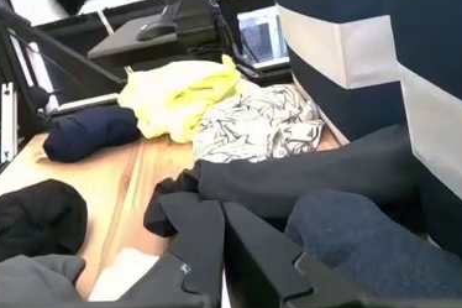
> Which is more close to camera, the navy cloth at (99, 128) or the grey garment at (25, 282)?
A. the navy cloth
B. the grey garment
B.
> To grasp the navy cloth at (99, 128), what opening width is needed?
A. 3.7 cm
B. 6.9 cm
B.
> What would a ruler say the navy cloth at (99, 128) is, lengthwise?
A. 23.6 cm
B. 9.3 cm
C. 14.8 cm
C.
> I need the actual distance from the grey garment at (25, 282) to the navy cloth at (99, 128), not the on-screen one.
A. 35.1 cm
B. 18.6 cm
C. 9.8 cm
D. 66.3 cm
A.
